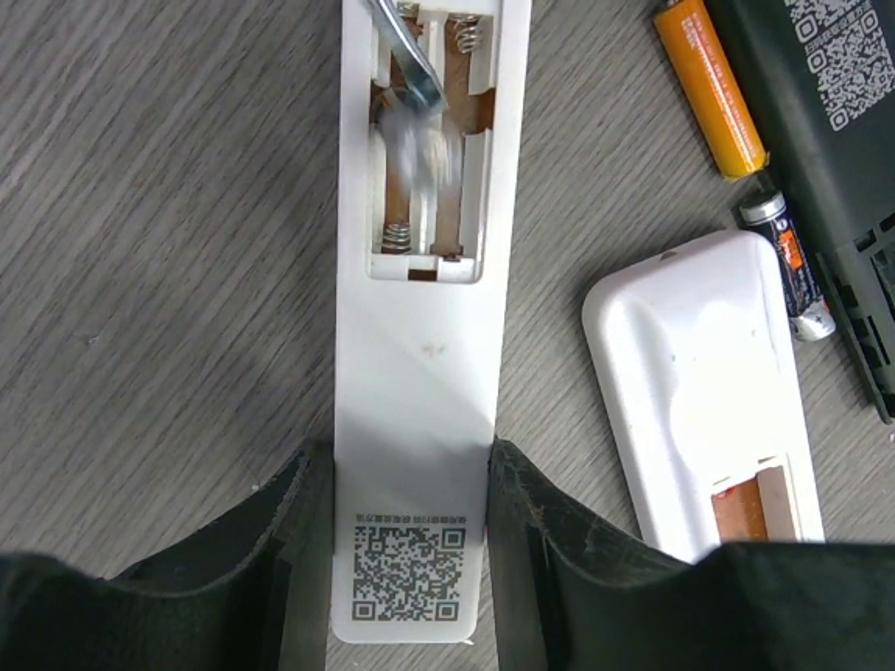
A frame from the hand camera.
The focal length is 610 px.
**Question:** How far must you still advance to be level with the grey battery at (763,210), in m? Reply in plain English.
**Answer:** The grey battery at (763,210) lies ahead of the gripper tips, along the gripper axis, by 0.045 m.

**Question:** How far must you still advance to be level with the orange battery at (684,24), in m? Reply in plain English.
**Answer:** The orange battery at (684,24) lies ahead of the gripper tips, along the gripper axis, by 0.065 m.

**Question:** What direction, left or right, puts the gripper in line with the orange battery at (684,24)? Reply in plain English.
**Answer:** Relative to my fingers, the orange battery at (684,24) is on my right.

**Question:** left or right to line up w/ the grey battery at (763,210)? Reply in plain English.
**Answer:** Relative to the end effector, the grey battery at (763,210) falls on the right.

